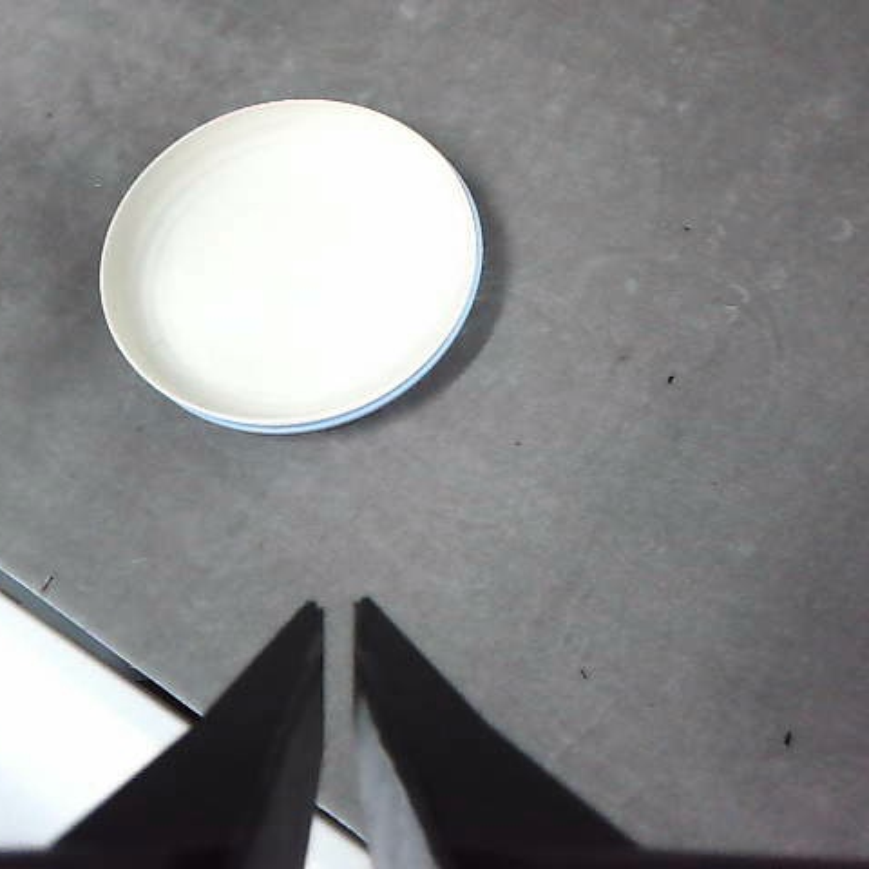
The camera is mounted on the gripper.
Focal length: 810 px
1. Does the width of the white plate near (290, 270) exceed 30cm? True or false?
False.
2. Give me the depth of the white plate near (290, 270). Measure in centimetres. Just the number.
45.8
